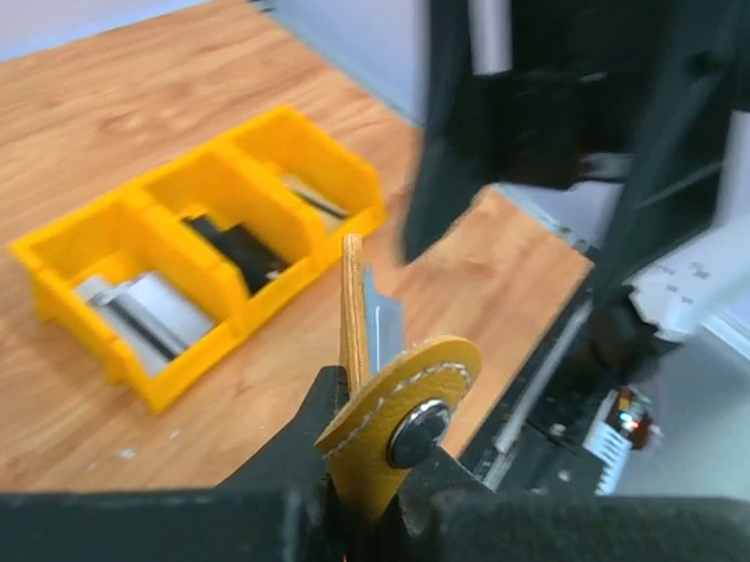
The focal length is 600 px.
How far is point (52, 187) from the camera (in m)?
0.636
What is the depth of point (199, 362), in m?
0.536
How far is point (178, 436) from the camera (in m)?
0.528
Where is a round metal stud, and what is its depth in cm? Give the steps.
Location: (422, 427)
Edges: (390, 465), (446, 403)
Size in the image = sqrt((446 - 390)**2 + (465 - 403)**2) = 84 px
Real size ~ 1.2 cm
Distance = focal length * real size / size in the image = 600 * 1.2 / 84 = 8.6 cm
